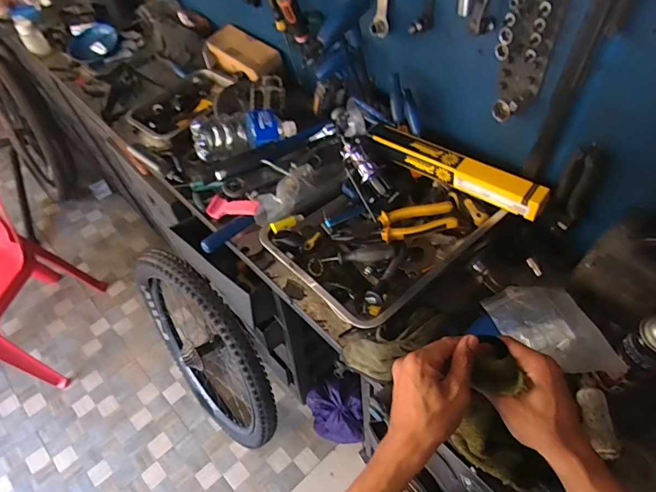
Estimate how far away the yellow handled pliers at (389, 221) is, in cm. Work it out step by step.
Edges: (332, 238), (456, 213)
Physical size across the view ≈ 21.9 cm
Size in the image = √((456 - 332)² + (238 - 213)²) = 126 px
Focal length ≈ 420 px
Distance from the camera = focal length × physical size / size in the image = 420 × 21.9 / 126 = 73.0 cm
